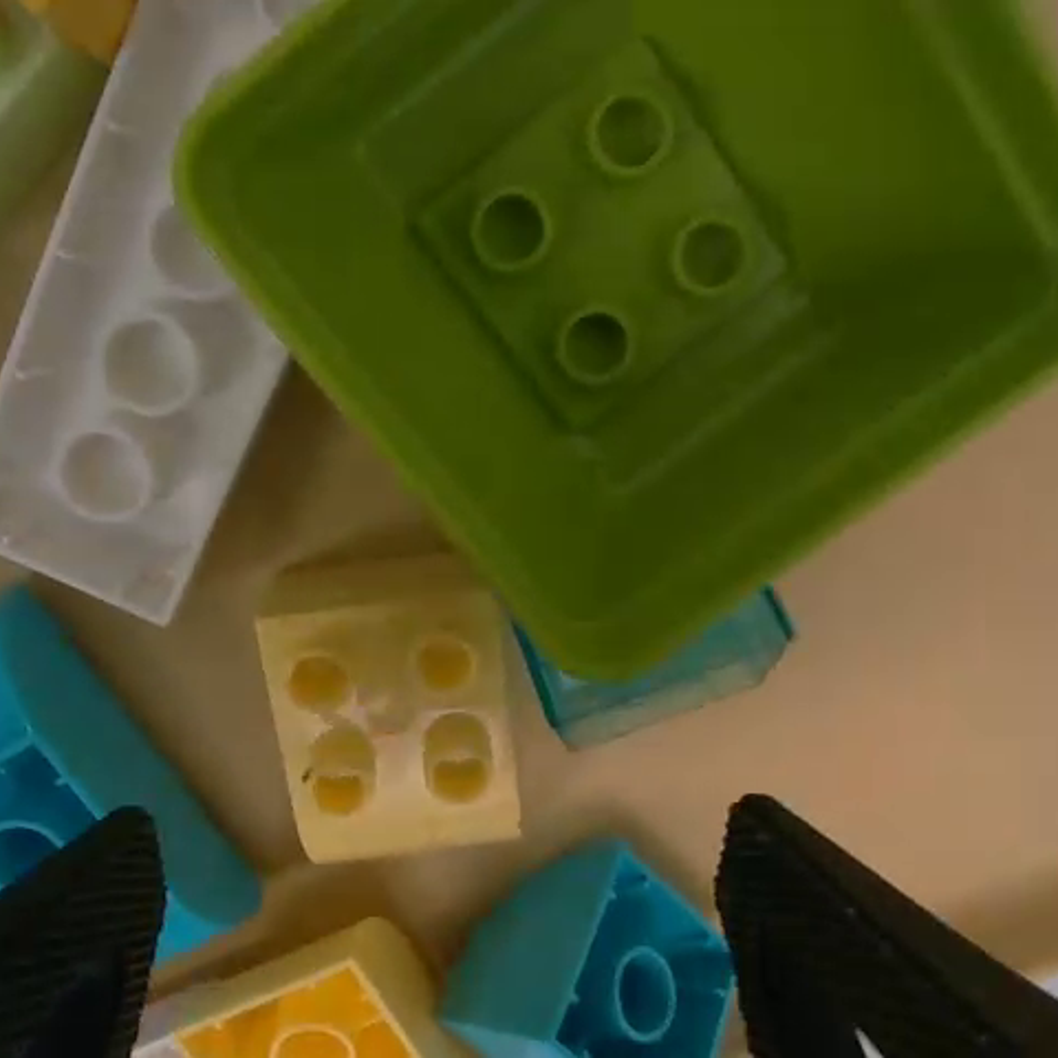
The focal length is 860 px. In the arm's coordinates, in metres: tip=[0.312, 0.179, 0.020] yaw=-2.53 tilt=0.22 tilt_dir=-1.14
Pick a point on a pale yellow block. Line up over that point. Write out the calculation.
Pale yellow block: pixel (393, 739)
Going straight down, the gripper lands at: (436, 742)
Error right in the image: about -0.006 m
Error up in the image: about 0.000 m
Image right, in the arm's axes = (cos(yaw), sin(yaw)) = (cos(-2.53), sin(-2.53)) = (-0.819, -0.574)
Image up, in the arm's axes = (-sin(yaw), cos(yaw)) = (0.574, -0.819)
Move = error right * image right + error up * image up = -0.006 * (-0.819, -0.574) + 0.000 * (0.574, -0.819) = (0.005, 0.003) m
Goal = tip + move = (0.312, 0.179) + (0.005, 0.003) = (0.317, 0.182) m
Distance to move = sqrt(0.005^2 + 0.003^2) = 0.006 m
Lined up before moving (within 0.02 m)? 0.006 < 0.02, so yes
